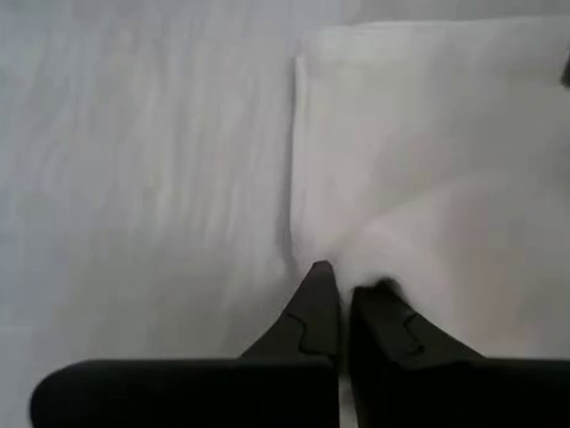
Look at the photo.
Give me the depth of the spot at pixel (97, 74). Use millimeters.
135
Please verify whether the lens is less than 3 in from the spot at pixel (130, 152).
no
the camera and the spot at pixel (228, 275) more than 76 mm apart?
yes
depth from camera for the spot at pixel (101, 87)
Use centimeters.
13.4
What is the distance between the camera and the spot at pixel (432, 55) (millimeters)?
140
